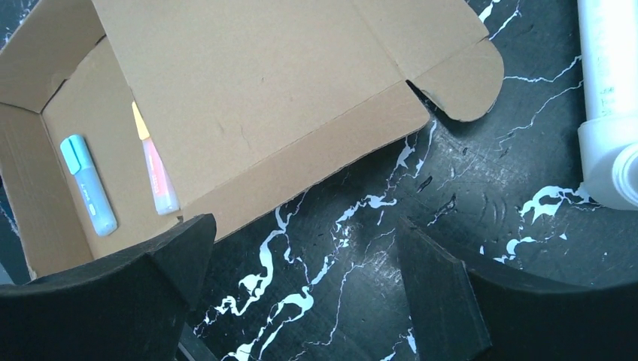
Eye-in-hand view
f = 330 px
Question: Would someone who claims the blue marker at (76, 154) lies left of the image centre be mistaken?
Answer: no

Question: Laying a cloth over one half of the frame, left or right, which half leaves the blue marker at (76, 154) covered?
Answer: left

